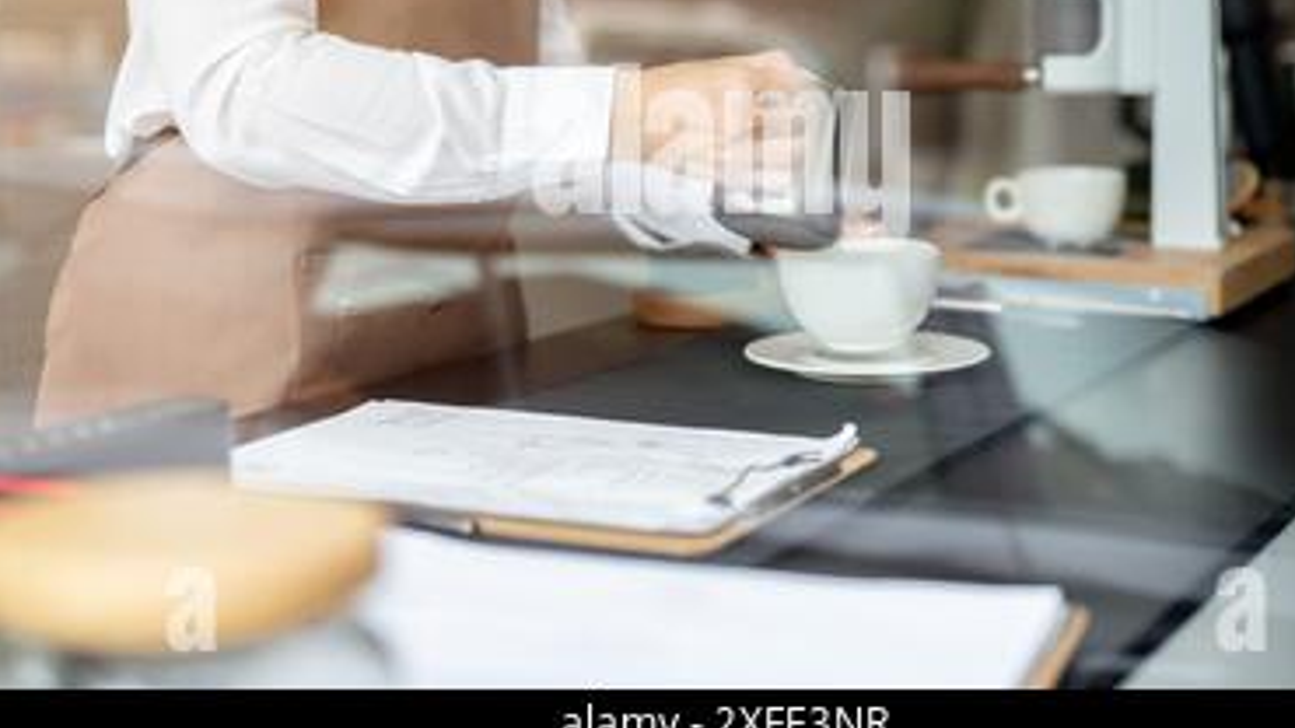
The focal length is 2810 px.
[INFO] the wooden tray seen at (1139, 264) distance to camera: 174.6 centimetres.
[INFO] estimated 3D distance, the clipboard seen at (652, 537) to the wooden tray seen at (1139, 264): 69.9 centimetres.
